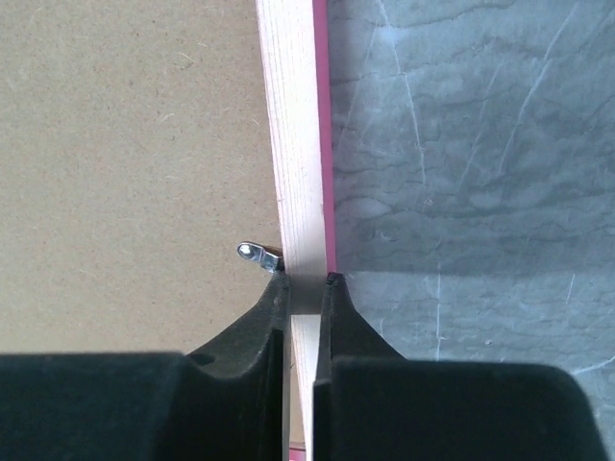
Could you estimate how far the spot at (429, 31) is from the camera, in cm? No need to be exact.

It's 11 centimetres away.

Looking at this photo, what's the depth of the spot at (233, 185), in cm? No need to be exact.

It's roughly 15 centimetres from the lens.

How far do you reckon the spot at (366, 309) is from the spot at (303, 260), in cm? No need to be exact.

Somewhere around 5 centimetres.

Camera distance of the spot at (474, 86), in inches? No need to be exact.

It's roughly 5 inches from the lens.

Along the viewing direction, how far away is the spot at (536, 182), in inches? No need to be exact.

The depth is 5 inches.

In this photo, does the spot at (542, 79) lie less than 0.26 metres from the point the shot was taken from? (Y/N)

Y

